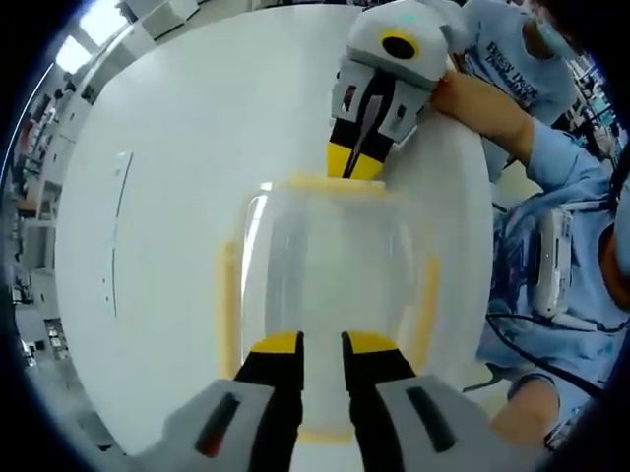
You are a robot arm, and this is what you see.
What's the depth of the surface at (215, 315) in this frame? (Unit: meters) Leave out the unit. 0.203
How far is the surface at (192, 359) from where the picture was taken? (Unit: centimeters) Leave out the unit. 19.8
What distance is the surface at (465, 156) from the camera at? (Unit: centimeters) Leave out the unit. 21.0
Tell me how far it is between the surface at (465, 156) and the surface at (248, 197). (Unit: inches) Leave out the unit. 10.8
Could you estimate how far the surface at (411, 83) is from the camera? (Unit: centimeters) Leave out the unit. 12.4
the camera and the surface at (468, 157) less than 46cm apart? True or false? true
